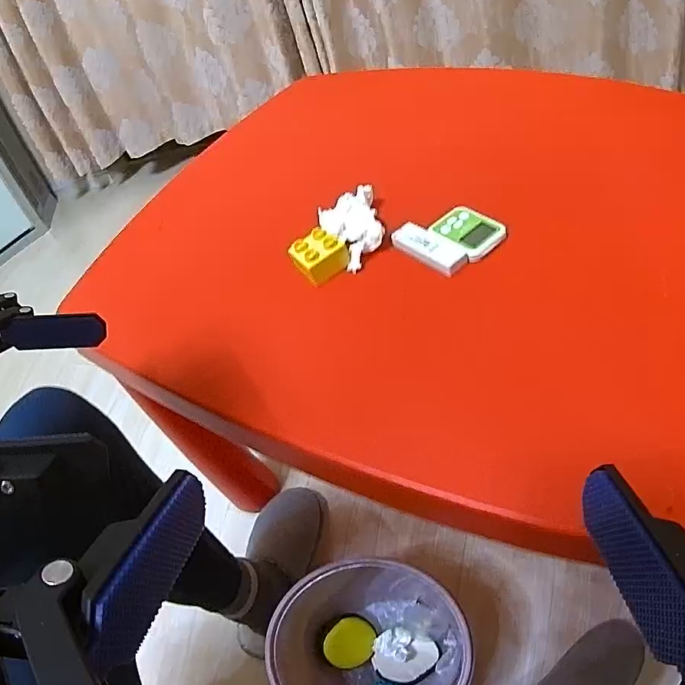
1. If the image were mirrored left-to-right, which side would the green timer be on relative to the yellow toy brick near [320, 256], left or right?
left
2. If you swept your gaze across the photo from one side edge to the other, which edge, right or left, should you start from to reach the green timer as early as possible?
right
